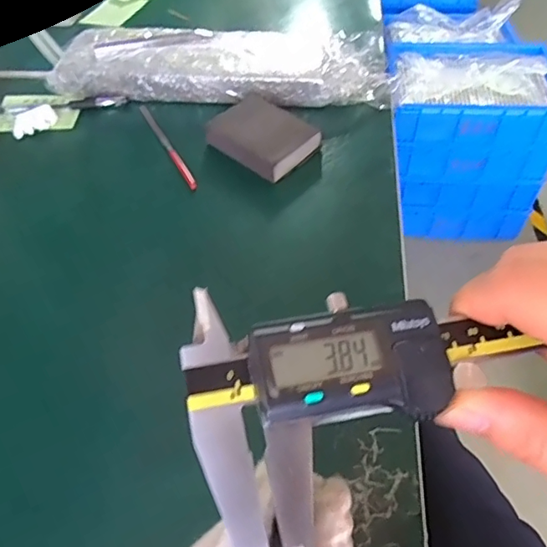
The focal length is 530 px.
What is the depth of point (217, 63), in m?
0.579
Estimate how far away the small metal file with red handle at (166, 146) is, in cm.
54.8
